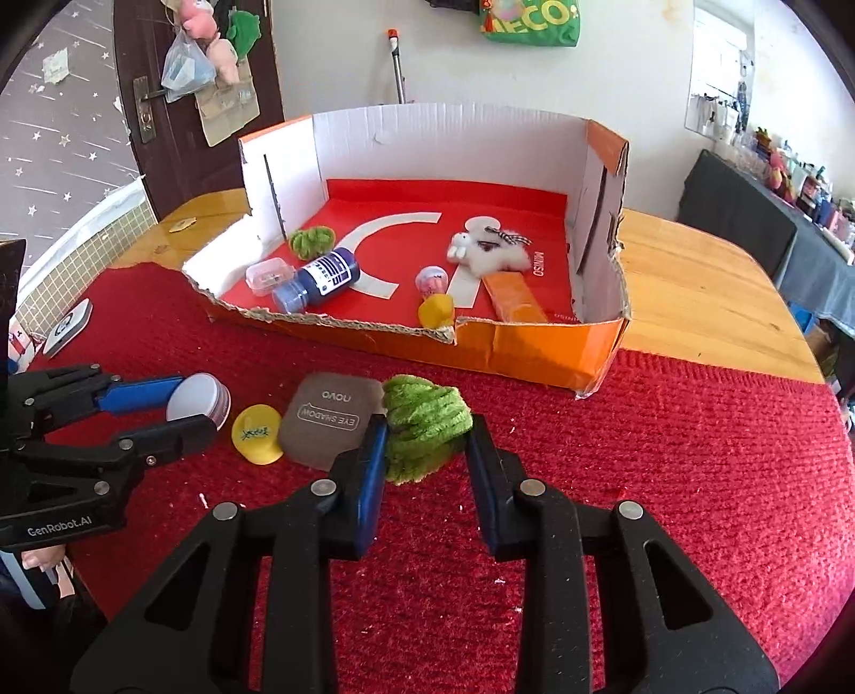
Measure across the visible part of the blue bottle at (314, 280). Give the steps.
Real size ≈ 2.5 cm
Edge pixels: (305, 265), (327, 299)
Apparent size = √((327 − 305)² + (299 − 265)²) = 40 px
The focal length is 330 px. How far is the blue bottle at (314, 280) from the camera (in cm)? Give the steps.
Distance = focal length × real size / apparent size = 330 × 2.5 / 40 = 20.6 cm
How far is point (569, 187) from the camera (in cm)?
25.8
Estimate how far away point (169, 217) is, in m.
0.440
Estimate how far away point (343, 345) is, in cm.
18.2
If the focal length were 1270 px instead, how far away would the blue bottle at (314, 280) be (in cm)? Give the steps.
Distance = focal length × real size / apparent size = 1270 × 2.5 / 40 = 79.4 cm
